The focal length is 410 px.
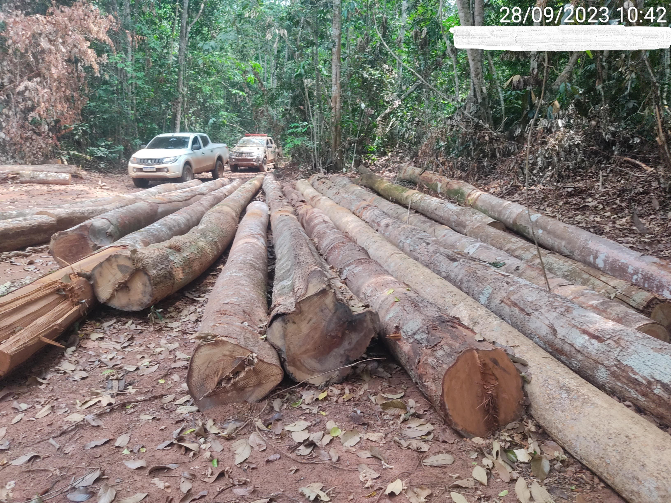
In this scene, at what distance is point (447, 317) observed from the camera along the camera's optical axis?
2975mm

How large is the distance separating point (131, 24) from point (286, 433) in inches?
827

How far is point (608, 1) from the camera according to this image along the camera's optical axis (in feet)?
22.4

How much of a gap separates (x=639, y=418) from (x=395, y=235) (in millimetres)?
3565

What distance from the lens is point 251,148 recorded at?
19.1m

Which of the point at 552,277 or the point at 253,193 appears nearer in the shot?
the point at 552,277

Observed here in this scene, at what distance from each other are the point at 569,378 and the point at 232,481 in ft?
6.98

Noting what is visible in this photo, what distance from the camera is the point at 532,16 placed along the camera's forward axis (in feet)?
25.8

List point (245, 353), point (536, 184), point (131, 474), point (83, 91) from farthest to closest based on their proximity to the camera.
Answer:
point (83, 91)
point (536, 184)
point (245, 353)
point (131, 474)

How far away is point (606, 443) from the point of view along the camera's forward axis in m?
2.18

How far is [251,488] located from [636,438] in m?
2.07

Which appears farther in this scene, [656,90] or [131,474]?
[656,90]

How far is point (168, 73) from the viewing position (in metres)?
19.7

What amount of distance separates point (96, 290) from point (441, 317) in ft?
11.2

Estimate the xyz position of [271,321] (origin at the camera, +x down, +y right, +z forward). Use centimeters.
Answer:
(53, -48, 309)

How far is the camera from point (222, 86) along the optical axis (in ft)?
96.6

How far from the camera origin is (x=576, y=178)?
7582 mm

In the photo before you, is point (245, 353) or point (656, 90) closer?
point (245, 353)

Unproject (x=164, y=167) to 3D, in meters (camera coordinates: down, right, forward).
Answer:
(-2.55, -5.21, 12.52)

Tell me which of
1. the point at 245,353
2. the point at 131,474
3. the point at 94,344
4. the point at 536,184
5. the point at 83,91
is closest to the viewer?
the point at 131,474

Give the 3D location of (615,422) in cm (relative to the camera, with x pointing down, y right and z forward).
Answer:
(92, 151, 222)

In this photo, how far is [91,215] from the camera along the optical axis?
7.15m

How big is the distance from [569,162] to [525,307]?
5.62 meters
